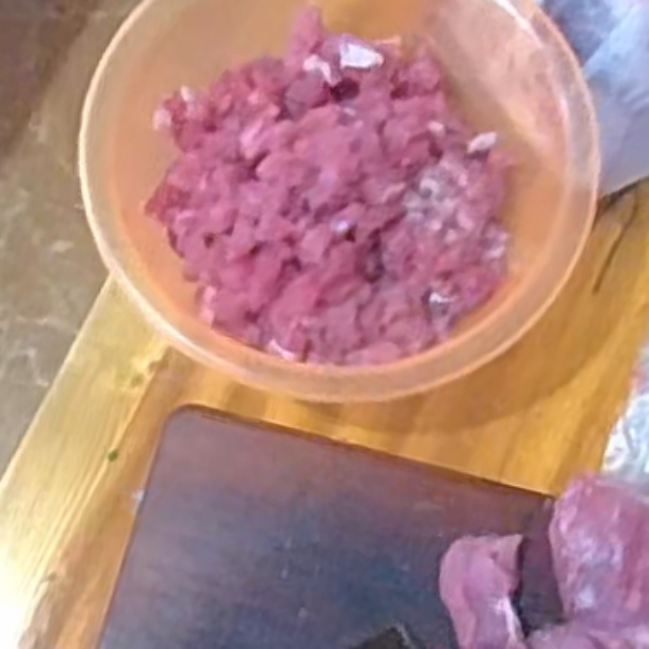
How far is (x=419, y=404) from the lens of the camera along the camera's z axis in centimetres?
59.1

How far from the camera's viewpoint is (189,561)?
525 mm

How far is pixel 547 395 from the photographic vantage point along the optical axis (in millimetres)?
590

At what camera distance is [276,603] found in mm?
523

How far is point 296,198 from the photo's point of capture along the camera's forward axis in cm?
54.2

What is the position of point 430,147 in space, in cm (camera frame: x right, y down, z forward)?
(5.3, -8.8, 57.1)

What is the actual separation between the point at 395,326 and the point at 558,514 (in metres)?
0.121

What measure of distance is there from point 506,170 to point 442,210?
5.1 cm

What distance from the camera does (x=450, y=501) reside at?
0.544 metres

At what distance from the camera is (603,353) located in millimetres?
589

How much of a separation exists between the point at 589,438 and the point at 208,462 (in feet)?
0.647

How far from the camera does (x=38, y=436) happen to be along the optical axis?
857 mm

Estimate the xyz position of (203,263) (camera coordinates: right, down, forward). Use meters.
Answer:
(-0.062, -0.030, 0.570)

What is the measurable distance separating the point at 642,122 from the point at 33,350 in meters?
0.890

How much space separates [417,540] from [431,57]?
255mm

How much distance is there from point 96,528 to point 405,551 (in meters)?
0.158

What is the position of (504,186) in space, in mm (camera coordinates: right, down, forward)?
(94, -72, 594)

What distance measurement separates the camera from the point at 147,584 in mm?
522
